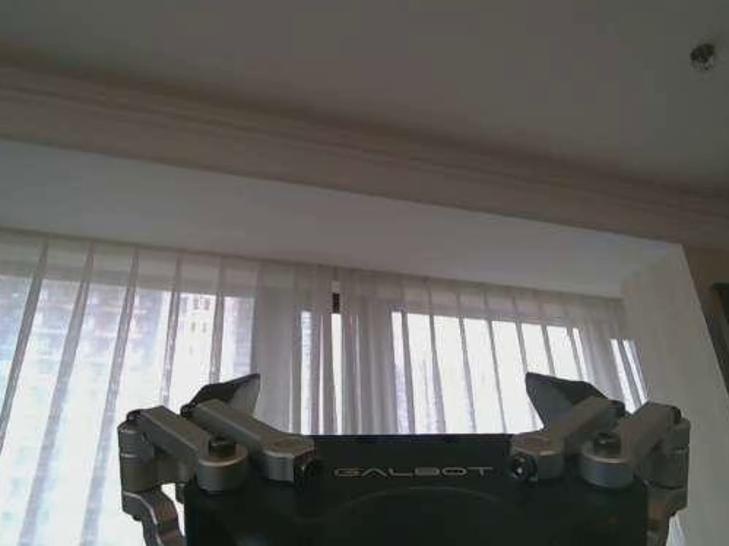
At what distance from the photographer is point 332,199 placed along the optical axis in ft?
6.917

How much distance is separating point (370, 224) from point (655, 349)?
1.423m

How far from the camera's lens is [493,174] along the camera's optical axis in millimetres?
2285

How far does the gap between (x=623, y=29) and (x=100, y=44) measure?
1.564 metres

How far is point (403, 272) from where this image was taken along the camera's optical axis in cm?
282.0

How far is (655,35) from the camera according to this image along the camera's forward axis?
1710 millimetres

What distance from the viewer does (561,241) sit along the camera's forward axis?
2.478 m

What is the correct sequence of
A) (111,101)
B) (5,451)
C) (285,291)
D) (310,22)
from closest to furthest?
(310,22) → (111,101) → (5,451) → (285,291)

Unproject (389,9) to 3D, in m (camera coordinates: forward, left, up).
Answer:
(1.609, -0.071, 0.750)

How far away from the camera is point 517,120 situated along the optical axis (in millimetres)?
2084

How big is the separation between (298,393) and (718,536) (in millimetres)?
1760

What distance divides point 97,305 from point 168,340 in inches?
13.12

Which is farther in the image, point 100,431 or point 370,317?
point 370,317

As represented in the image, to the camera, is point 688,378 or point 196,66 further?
point 688,378

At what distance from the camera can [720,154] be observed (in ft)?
7.579

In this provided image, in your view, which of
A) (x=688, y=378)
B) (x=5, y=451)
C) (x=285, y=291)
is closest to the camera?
(x=5, y=451)

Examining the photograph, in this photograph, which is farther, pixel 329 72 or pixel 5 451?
pixel 5 451

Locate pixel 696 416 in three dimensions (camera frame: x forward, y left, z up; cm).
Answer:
(229.9, -131.4, -56.9)

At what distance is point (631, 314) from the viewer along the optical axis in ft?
9.007

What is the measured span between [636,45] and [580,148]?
0.544 metres

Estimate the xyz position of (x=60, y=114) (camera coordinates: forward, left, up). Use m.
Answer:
(1.798, 0.959, 0.502)

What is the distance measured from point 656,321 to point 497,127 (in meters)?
1.214

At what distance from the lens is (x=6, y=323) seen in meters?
2.312
